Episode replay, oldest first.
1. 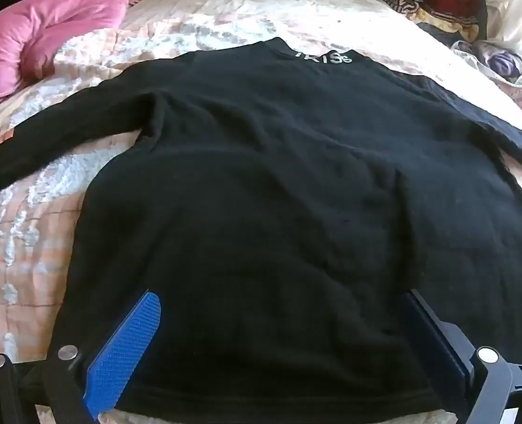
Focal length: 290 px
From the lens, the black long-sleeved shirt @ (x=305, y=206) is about 194 mm away.
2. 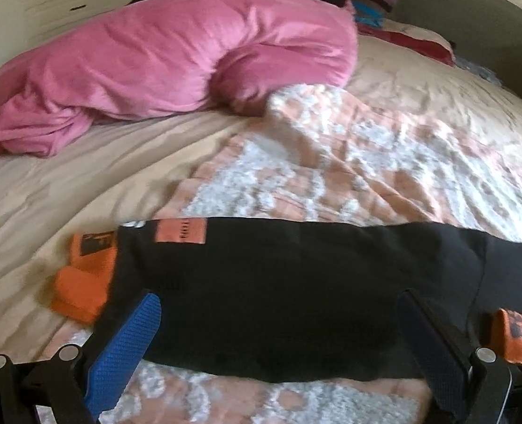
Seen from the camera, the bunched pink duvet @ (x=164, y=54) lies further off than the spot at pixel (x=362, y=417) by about 186 mm.
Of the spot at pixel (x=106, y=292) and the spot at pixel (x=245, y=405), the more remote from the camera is the spot at pixel (x=106, y=292).
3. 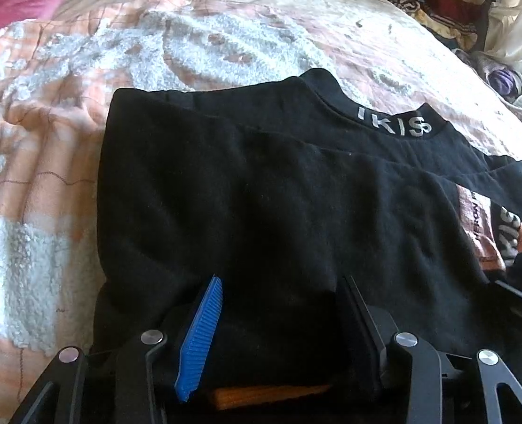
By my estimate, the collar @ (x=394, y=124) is 214 mm from the camera.
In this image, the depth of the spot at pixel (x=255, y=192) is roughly 134 mm.
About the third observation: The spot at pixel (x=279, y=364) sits 97 mm from the camera.
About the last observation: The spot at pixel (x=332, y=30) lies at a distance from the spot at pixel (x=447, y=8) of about 1367 mm.
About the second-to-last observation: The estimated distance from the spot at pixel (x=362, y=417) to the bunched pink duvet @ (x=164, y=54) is 429 mm.
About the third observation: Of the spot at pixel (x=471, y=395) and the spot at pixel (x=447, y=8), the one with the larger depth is the spot at pixel (x=447, y=8).
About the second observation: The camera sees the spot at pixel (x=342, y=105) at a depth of 415 mm.
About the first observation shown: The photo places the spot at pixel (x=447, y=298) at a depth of 163 mm.
